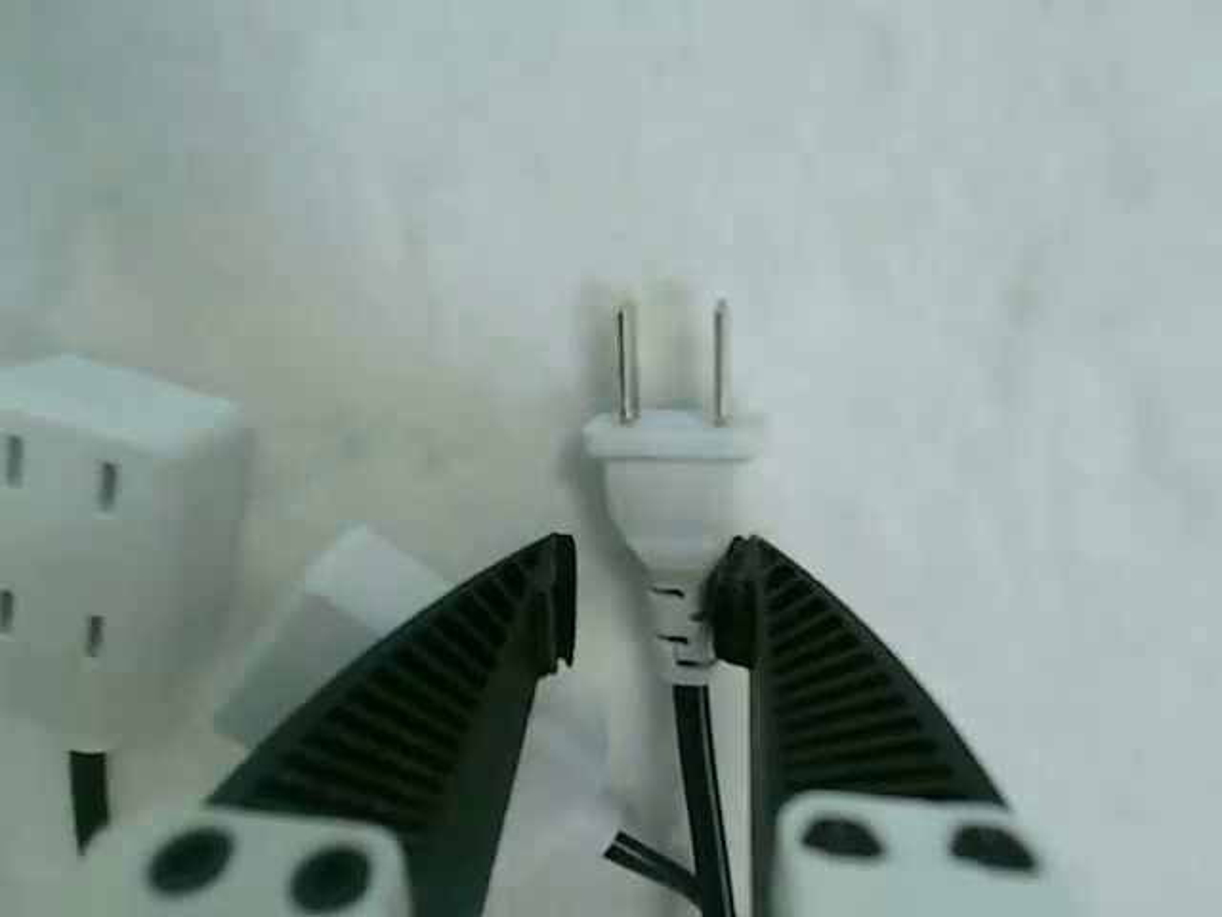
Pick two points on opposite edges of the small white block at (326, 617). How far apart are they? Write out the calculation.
Physical size: about 3.8 cm
Edges: (228, 697), (405, 554)
Apparent size = sqrt((405 - 228)^2 + (697 - 554)^2) = 228 px
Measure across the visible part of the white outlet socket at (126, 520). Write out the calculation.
Physical size: about 5.8 cm
Edges: (126, 369), (126, 738)
Apparent size = 738 - 369 = 369 px
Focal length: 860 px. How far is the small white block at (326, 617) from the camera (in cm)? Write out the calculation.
Depth = focal length * physical size / apparent size = 860 * 3.8 / 228 = 14.3 cm
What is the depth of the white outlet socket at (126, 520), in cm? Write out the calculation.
Depth = focal length * physical size / apparent size = 860 * 5.8 / 369 = 13.5 cm
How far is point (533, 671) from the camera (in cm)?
11.9
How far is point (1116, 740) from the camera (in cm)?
13.3
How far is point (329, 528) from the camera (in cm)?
13.5
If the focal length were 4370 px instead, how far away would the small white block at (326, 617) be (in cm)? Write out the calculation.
Depth = focal length * physical size / apparent size = 4370 * 3.8 / 228 = 72.8 cm
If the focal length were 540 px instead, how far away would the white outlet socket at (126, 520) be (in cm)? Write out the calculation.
Depth = focal length * physical size / apparent size = 540 * 5.8 / 369 = 8.5 cm
